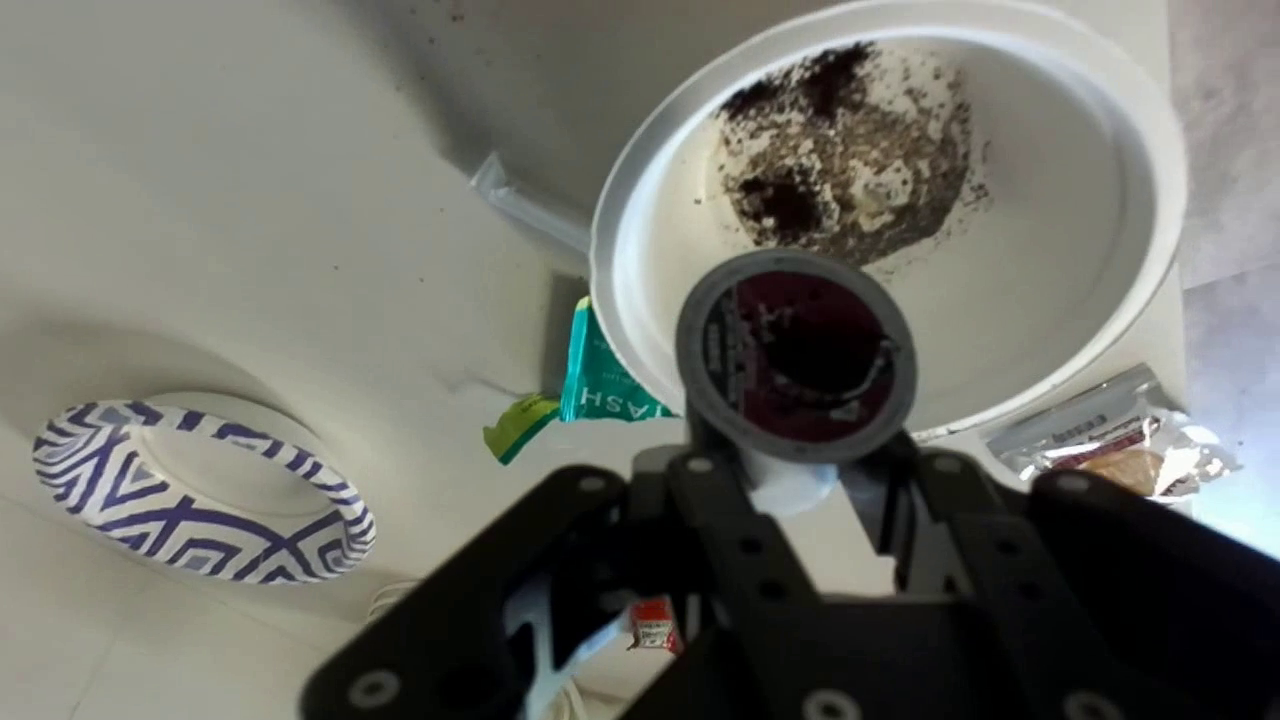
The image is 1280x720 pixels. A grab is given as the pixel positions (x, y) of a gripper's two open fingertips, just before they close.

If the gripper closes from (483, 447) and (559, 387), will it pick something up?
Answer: Yes

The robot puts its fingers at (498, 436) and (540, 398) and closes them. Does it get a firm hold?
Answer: Yes

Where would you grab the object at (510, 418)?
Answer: [[479, 390], [556, 436]]

